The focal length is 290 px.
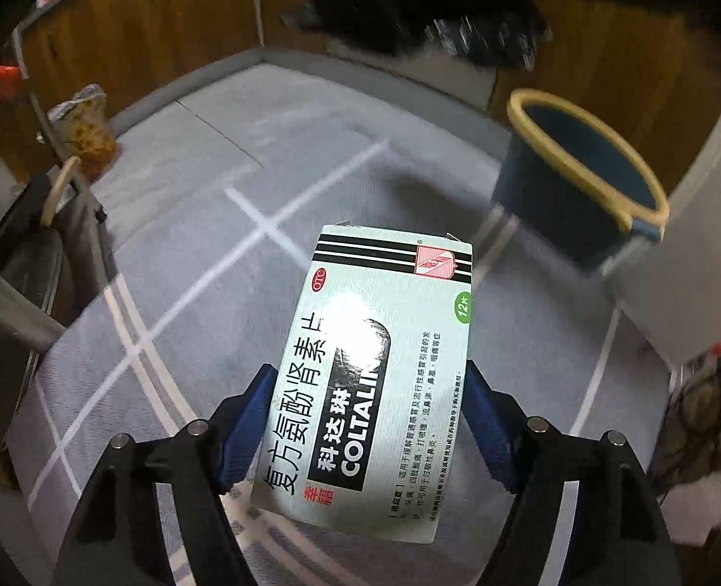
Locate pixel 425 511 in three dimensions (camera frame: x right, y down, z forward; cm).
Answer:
(2.0, 6.9, 7.2)

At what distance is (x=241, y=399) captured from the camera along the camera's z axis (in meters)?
0.082

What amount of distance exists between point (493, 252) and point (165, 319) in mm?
233

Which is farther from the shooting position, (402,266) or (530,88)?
(530,88)

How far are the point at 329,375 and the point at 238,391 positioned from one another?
8.2 cm

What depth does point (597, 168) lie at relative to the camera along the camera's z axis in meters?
0.338

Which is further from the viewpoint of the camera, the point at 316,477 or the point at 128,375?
the point at 128,375

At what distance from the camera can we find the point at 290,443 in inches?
3.44

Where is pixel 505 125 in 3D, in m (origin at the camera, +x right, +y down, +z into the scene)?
(0.332, -0.385, 0.534)

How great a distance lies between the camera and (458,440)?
136 mm

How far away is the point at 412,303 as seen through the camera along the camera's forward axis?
0.353 ft

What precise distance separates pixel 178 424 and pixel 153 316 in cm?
7.7

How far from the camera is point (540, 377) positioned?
0.497ft

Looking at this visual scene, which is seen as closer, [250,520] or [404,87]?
[250,520]

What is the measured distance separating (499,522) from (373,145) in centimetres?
30.4

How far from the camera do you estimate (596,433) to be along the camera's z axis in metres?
0.129

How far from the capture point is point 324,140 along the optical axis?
25.2 cm

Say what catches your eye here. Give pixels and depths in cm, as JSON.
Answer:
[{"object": "grey checked mat", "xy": [176, 277], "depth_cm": 18.1}, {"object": "pale green Coltalin medicine box", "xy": [374, 362], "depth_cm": 9.9}]
